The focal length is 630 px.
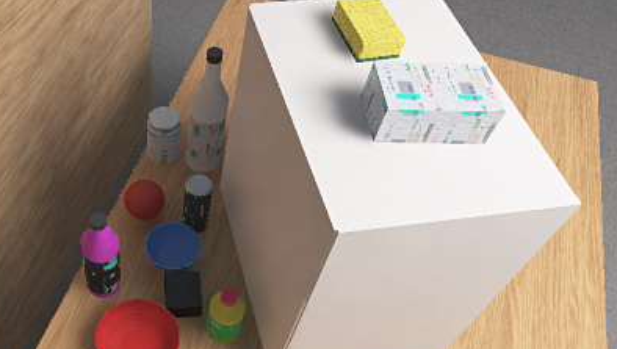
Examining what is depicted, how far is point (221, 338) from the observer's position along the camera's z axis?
3.662 ft

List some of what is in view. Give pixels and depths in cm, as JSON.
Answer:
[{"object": "jar", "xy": [163, 135], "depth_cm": 130.2}, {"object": "bottle", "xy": [207, 116], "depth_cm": 125.5}, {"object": "can", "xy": [198, 202], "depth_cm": 119.0}]

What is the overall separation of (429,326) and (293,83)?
1.524 feet

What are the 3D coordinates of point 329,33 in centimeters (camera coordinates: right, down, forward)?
(2.8, -21.4, 101.8)

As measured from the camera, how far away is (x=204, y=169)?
137.6 centimetres

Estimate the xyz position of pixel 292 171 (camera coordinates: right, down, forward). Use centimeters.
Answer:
(-2.4, -0.4, 90.3)

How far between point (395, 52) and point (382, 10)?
73 millimetres

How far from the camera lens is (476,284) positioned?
0.999 metres

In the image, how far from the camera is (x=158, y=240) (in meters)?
1.227

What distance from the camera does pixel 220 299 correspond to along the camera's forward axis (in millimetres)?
1067

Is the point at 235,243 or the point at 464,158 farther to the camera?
the point at 235,243

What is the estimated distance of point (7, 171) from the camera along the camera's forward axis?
1259 millimetres

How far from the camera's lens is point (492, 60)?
1.822 meters

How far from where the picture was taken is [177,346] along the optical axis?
41.90 inches

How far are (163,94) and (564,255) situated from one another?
4.963 ft

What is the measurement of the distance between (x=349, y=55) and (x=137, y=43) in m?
1.091

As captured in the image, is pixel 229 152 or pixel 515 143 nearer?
pixel 515 143
